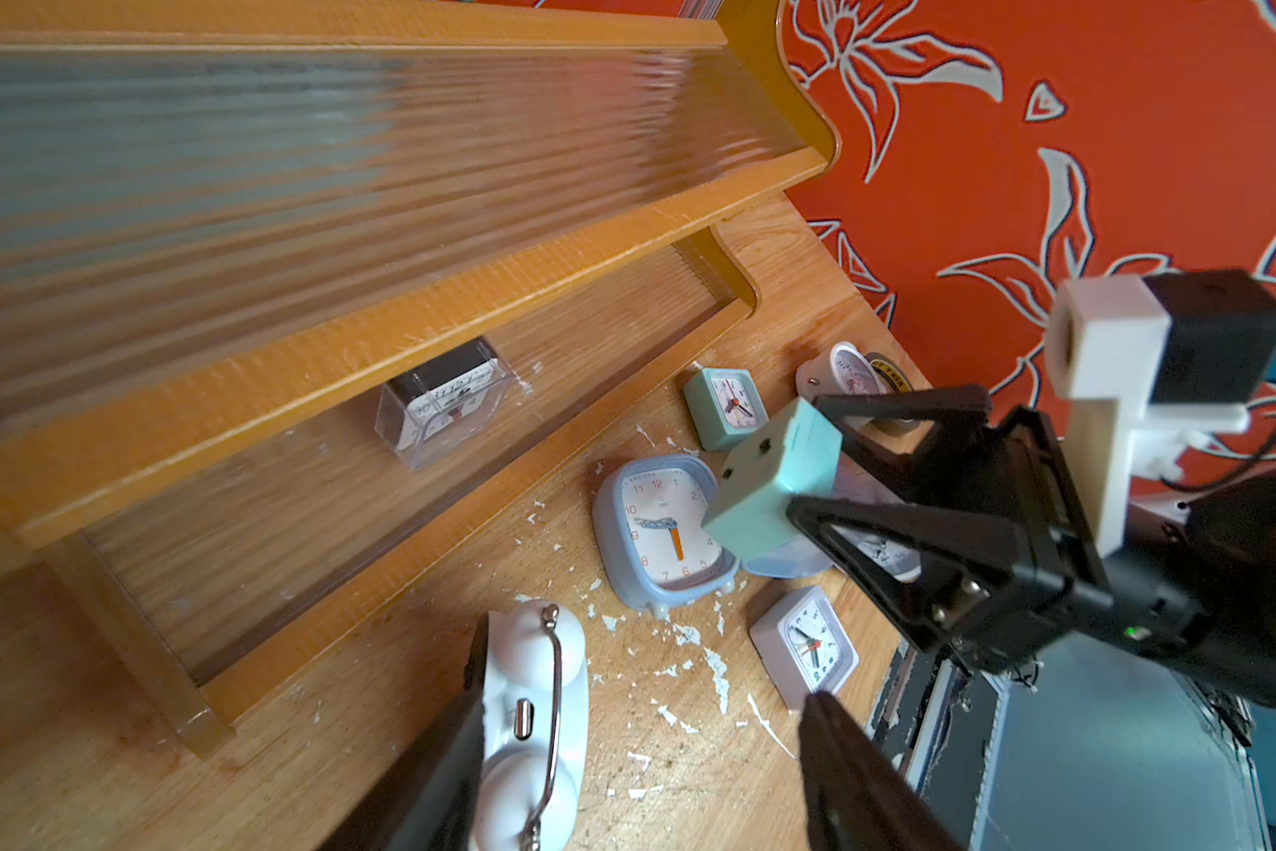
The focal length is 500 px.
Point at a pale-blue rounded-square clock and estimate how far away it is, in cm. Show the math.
Pixel: (664, 561)
Edges: (642, 459), (682, 605)
Apparent size = √((682 - 642)² + (605 - 459)²) = 151 px
True size ≈ 9.3 cm
Distance = focal length × true size / apparent size = 500 × 9.3 / 151 = 30.8 cm
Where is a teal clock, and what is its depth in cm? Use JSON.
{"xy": [724, 400], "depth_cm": 42.0}
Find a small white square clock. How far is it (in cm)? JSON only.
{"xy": [799, 636], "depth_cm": 35.5}
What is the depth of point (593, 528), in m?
0.34
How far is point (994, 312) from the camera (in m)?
0.70
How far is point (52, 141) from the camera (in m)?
0.13
